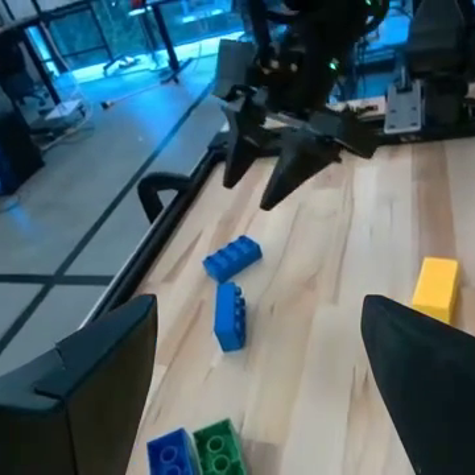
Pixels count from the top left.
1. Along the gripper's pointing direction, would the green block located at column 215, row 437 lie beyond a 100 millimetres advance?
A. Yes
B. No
A
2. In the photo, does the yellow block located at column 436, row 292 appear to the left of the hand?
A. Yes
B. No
B
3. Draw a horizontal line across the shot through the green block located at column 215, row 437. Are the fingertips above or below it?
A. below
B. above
B
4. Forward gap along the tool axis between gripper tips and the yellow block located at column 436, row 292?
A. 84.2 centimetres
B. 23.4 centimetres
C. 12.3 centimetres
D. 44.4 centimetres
B
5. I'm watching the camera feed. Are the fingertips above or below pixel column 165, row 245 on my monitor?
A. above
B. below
B
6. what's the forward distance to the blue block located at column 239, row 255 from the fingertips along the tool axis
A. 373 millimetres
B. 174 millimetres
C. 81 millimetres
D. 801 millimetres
A
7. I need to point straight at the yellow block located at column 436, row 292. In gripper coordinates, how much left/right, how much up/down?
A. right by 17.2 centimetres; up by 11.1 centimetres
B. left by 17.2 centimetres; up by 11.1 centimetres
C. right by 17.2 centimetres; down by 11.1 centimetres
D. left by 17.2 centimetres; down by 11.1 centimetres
C
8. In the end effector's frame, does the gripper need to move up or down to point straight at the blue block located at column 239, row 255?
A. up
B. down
B
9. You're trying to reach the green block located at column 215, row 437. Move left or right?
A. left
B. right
A
